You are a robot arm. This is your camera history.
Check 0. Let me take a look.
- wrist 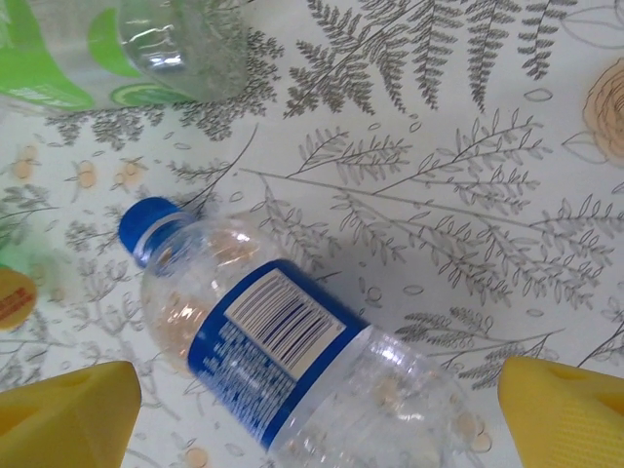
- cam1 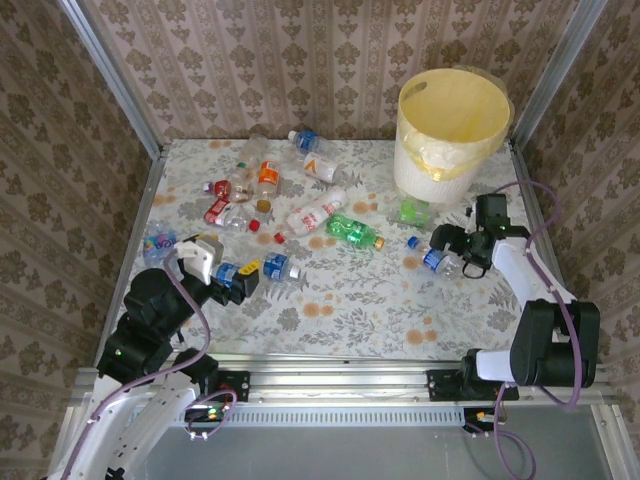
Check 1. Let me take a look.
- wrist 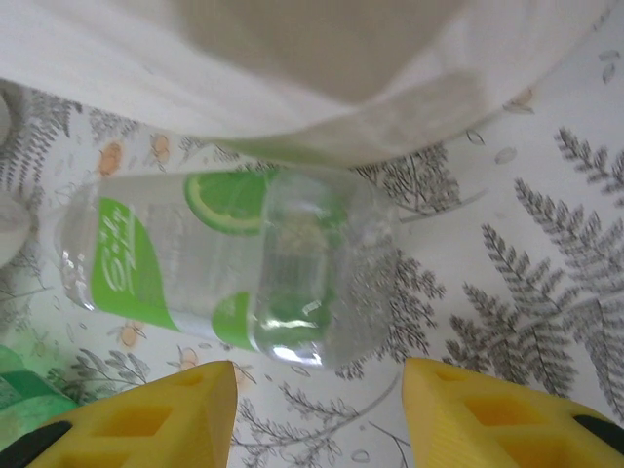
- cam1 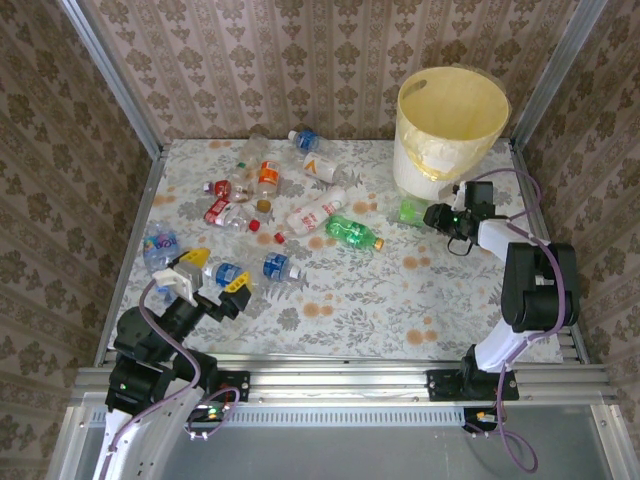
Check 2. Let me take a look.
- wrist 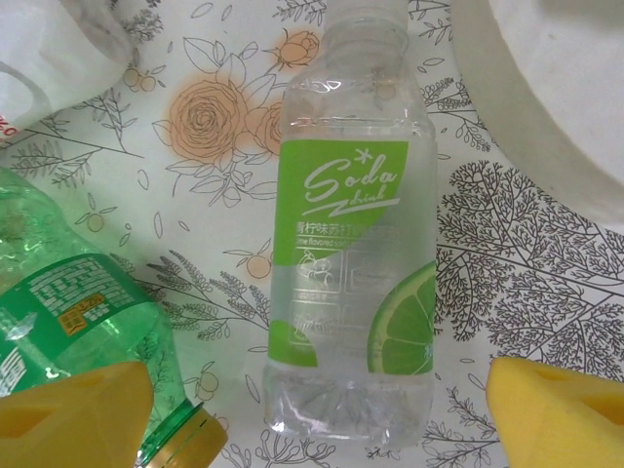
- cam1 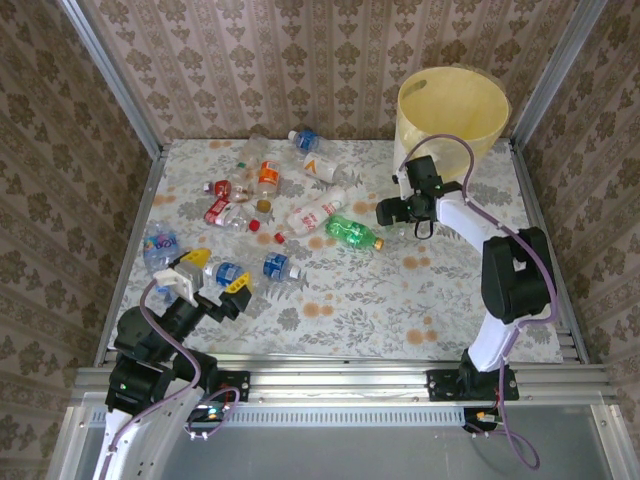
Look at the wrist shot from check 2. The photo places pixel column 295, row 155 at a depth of 12 cm.
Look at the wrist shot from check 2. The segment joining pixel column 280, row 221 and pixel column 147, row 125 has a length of 11 cm.
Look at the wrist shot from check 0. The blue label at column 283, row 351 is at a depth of 12 cm.
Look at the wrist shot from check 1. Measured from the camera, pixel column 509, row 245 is 12 cm away.
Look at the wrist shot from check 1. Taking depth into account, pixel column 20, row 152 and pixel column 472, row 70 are 32 cm apart.
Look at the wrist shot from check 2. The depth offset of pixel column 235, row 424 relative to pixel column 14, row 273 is 4 cm.
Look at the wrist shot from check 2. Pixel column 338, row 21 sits 18 cm from the camera.
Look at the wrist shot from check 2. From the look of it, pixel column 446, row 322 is 17 cm from the camera.
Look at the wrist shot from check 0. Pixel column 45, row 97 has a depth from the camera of 16 cm.
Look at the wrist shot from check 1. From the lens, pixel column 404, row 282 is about 14 cm away.
